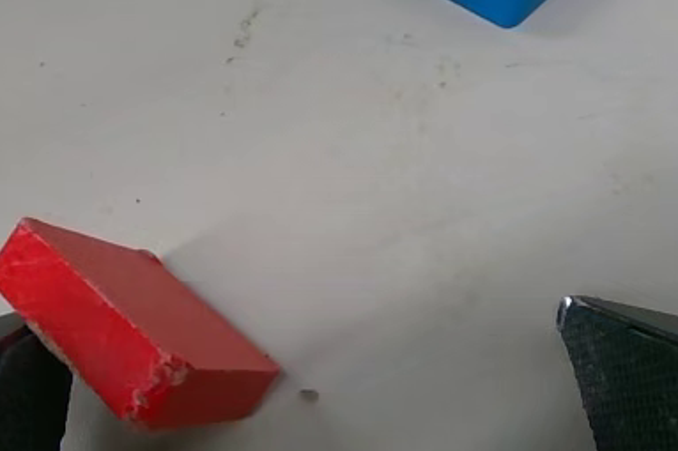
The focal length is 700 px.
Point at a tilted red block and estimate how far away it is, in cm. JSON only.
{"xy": [131, 326], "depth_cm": 7.4}
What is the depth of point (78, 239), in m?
0.091
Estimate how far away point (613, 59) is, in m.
0.132
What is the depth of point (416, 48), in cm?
13.6
